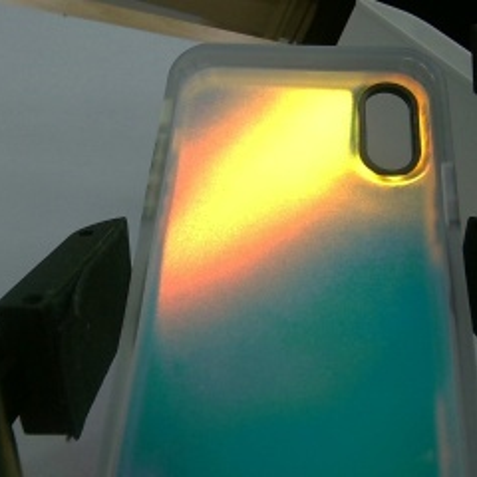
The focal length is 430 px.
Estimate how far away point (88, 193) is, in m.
0.202
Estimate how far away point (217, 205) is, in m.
0.093
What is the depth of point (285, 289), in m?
0.085
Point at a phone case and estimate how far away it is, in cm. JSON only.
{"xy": [295, 362], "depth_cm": 8.0}
